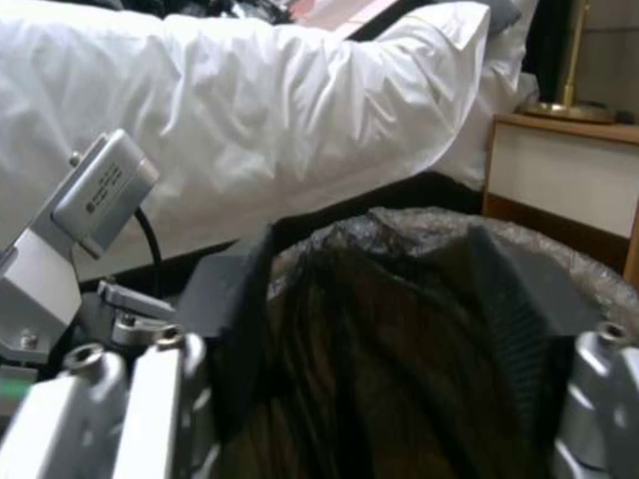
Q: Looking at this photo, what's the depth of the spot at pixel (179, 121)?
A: The spot at pixel (179, 121) has a depth from the camera of 24.4in.
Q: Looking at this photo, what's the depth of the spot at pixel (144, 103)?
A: The spot at pixel (144, 103) has a depth from the camera of 23.3in.
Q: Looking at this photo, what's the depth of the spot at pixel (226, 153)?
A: The spot at pixel (226, 153) has a depth from the camera of 26.1in.
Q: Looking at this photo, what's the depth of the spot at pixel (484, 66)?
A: The spot at pixel (484, 66) has a depth from the camera of 42.0in.
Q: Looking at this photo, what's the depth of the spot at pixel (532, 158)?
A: The spot at pixel (532, 158) has a depth from the camera of 39.6in.
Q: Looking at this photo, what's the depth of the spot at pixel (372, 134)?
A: The spot at pixel (372, 134) has a depth from the camera of 31.5in.
